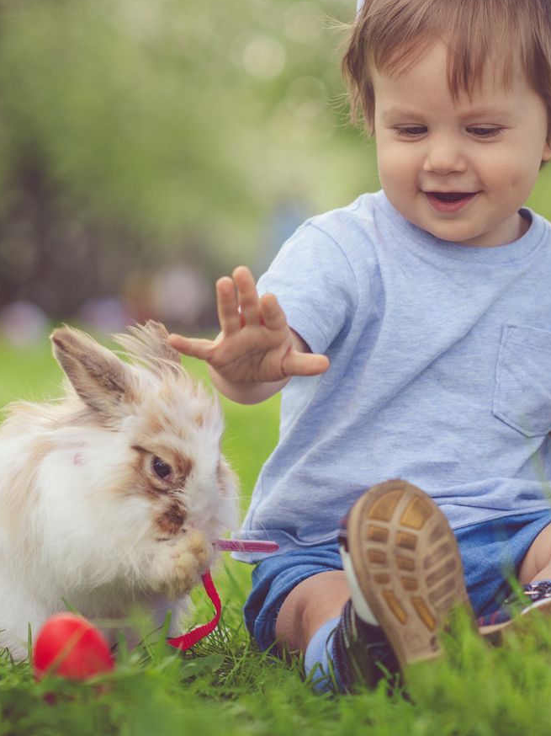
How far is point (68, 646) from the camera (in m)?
1.898
